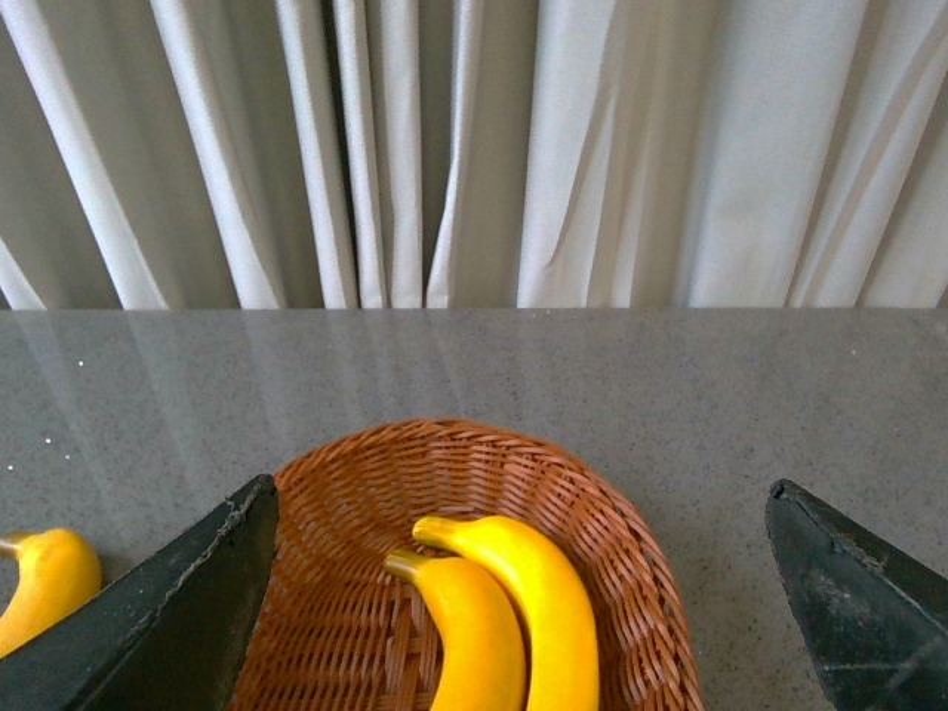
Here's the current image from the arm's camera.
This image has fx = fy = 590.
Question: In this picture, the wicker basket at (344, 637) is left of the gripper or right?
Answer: Left

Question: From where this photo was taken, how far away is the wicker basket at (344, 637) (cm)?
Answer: 32.3 centimeters

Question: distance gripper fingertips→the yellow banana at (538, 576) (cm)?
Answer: 22.8 centimeters

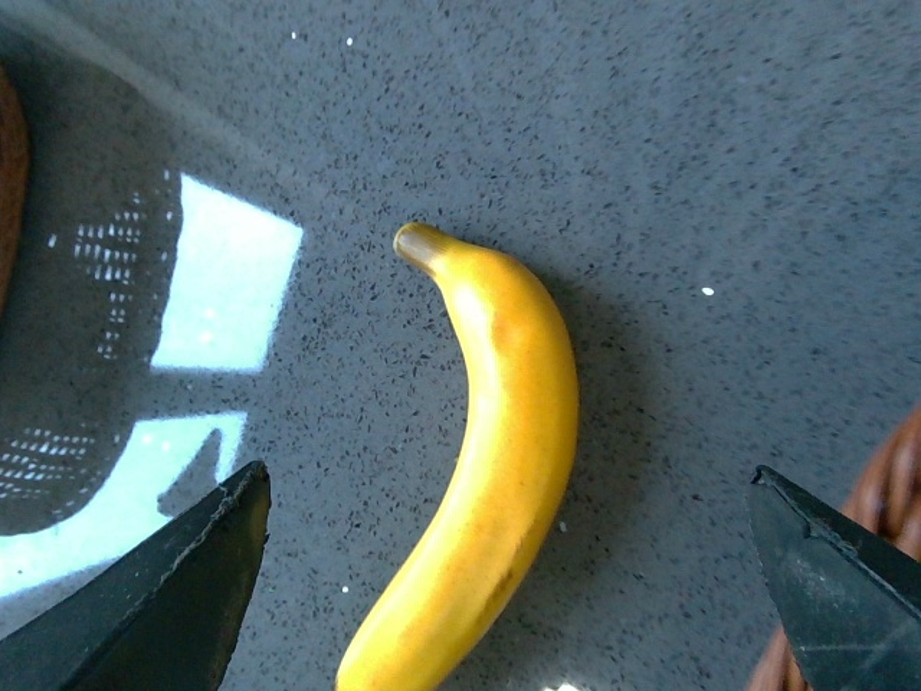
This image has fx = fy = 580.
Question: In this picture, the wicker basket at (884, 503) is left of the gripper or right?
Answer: Right

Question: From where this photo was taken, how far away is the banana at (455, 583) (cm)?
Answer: 19.1 centimeters

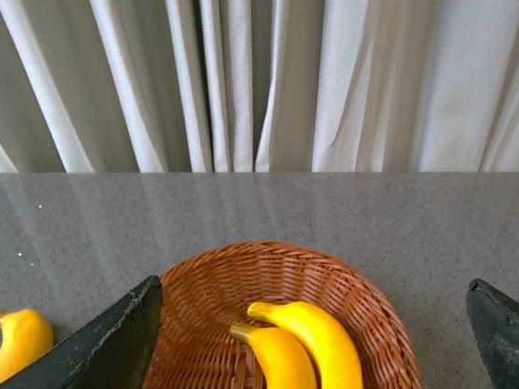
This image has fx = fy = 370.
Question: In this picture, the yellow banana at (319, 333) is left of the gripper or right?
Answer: Right

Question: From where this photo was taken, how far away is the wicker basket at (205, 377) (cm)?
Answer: 32.3 centimeters

